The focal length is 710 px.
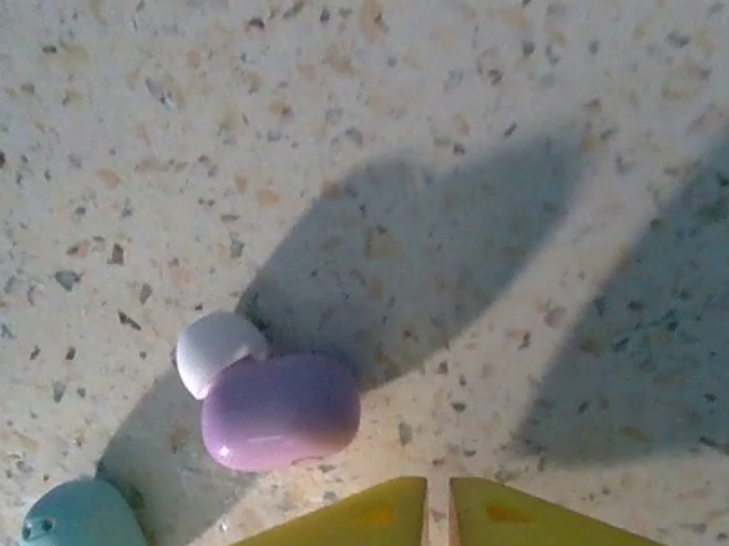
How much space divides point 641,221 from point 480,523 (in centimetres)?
4.1

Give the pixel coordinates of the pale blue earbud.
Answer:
(84,543)

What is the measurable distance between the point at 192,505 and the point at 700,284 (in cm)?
8.1

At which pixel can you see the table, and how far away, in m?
[659,28], 0.082 m

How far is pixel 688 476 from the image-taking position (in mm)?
89

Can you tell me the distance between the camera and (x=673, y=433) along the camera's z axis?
8.9 cm

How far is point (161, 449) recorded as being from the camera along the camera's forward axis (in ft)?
0.37

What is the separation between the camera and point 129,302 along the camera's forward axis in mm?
110

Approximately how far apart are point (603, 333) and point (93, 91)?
8.0 cm

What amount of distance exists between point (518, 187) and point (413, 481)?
3.9 cm

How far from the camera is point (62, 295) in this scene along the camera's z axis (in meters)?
0.11

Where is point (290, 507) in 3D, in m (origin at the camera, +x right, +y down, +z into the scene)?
(-0.011, 0.035, 0.108)

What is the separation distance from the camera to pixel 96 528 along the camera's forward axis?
0.11 m

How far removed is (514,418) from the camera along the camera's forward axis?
95 millimetres

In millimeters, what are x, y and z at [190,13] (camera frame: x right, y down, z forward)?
(-24, -36, 100)

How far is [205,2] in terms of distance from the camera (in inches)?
3.89

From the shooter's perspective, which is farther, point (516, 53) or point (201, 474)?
point (201, 474)

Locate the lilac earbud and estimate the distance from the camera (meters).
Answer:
(279, 409), 0.092 meters

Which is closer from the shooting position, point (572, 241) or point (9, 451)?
point (572, 241)

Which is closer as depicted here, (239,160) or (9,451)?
(239,160)
